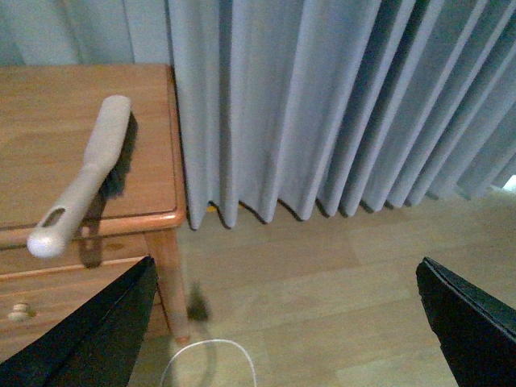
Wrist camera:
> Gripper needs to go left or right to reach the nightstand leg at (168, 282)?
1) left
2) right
1) left
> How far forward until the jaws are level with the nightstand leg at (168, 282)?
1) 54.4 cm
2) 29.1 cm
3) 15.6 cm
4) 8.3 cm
2) 29.1 cm
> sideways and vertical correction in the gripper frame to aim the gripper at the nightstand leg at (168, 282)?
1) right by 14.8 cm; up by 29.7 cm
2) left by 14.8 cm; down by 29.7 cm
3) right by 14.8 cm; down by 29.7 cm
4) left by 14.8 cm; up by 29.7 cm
2) left by 14.8 cm; down by 29.7 cm
